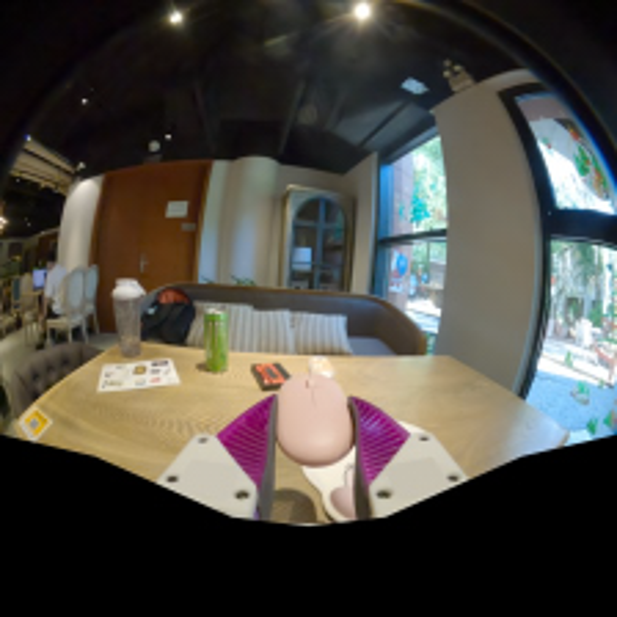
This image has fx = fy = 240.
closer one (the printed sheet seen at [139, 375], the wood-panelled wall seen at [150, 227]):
the printed sheet
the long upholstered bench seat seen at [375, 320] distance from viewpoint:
1.61m
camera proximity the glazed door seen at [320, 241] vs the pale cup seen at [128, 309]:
the pale cup
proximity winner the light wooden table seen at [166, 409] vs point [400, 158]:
the light wooden table seen at [166, 409]
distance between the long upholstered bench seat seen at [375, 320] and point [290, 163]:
2.54m
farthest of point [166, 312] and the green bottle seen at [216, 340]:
point [166, 312]
